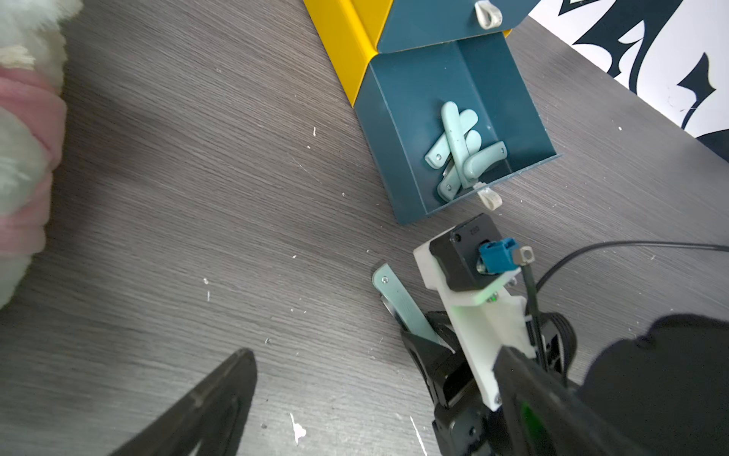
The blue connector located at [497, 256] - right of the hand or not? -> Yes.
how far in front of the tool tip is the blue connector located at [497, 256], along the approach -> 1.9 inches.
